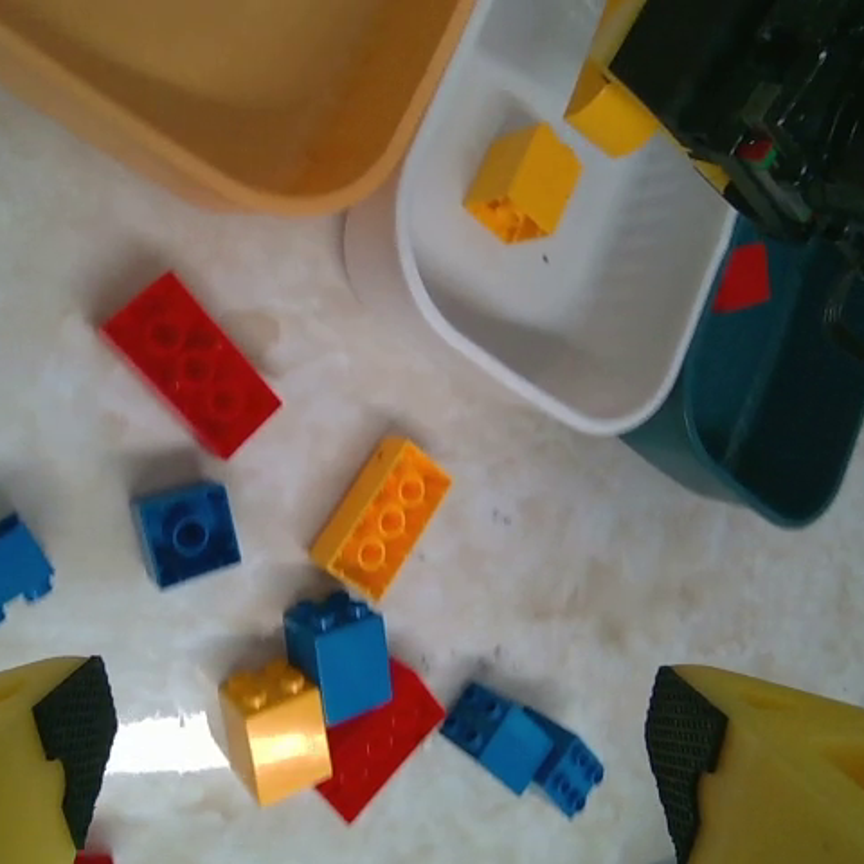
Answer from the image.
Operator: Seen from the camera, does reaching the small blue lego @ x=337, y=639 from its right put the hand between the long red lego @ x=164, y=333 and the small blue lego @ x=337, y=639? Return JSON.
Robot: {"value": "no"}
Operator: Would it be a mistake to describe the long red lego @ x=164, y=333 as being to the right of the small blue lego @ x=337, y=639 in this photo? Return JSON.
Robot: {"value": "yes"}
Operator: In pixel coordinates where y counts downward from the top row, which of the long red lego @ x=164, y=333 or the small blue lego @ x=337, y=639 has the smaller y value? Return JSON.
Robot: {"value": "the long red lego"}
